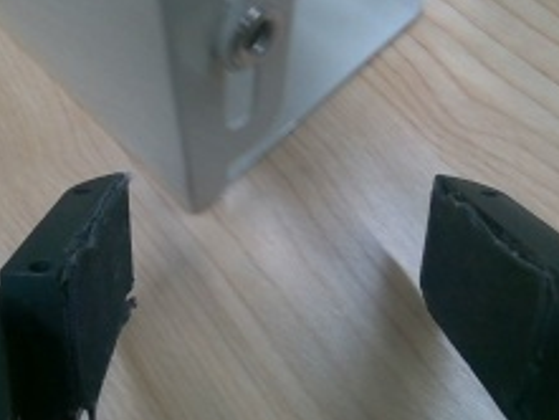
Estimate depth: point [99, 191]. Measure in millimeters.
I'd estimate 85 millimeters.
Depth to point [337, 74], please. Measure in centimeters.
About 14 centimeters.
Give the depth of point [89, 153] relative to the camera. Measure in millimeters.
That's 123 millimeters.
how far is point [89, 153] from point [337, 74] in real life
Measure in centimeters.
About 6 centimeters apart.
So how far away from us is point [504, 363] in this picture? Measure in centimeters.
I'd say 8 centimeters.
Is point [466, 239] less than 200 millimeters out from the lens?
Yes.
